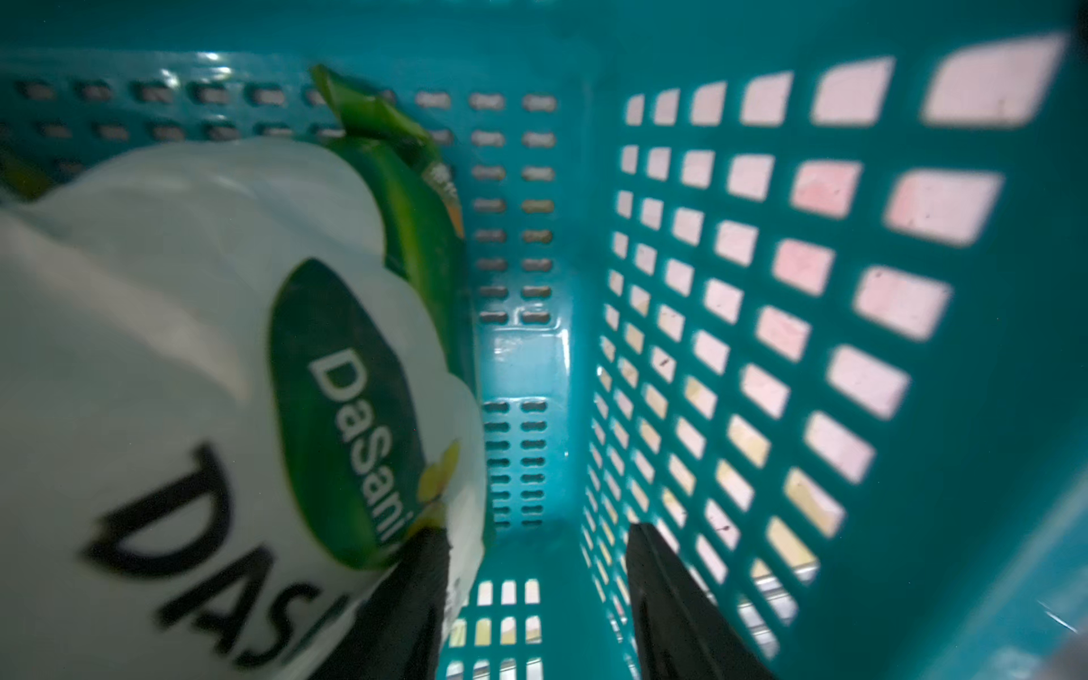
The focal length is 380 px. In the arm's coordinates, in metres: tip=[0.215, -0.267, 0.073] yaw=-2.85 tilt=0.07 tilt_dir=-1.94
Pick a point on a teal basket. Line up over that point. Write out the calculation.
Teal basket: at (530, 358)
Spot straight below the gripper: (529, 357)
Gap right in the picture ~ 0.001 m
Gap up in the picture ~ 0.000 m
Picture right, in the arm's axes = (cos(yaw), sin(yaw)) = (cos(-2.85), sin(-2.85)) = (-0.958, -0.287)
Picture up, in the arm's axes = (-sin(yaw), cos(yaw)) = (0.287, -0.958)
Move = gap right * picture right + gap up * picture up = 0.001 * (-0.958, -0.287) + 0.000 * (0.287, -0.958) = (-0.001, 0.000) m
New position = tip + move = (0.215, -0.267) + (-0.001, 0.000) = (0.214, -0.267) m
Distance to move = sqrt((-0.001)**2 + 0.000**2) = 0.001 m
Lined up before the move (within 0.02 m)? 0.001 < 0.02, so yes
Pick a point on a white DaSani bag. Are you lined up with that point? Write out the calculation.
White DaSani bag: at (177, 354)
Spot straight below the gripper: (529, 357)
Gap right in the picture ~ -0.048 m
Gap up in the picture ~ 0.062 m
Picture right, in the arm's axes = (cos(yaw), sin(yaw)) = (cos(-2.85), sin(-2.85)) = (-0.958, -0.287)
Picture up, in the arm's axes = (-sin(yaw), cos(yaw)) = (0.287, -0.958)
Move = gap right * picture right + gap up * picture up = -0.048 * (-0.958, -0.287) + 0.062 * (0.287, -0.958) = (0.064, -0.046) m
New position = tip + move = (0.215, -0.267) + (0.064, -0.046) = (0.279, -0.313) m
Distance to move = sqrt(0.064**2 + (-0.046)**2) = 0.079 m
Lined up (within 0.02 m)? 0.079 >= 0.02, so no
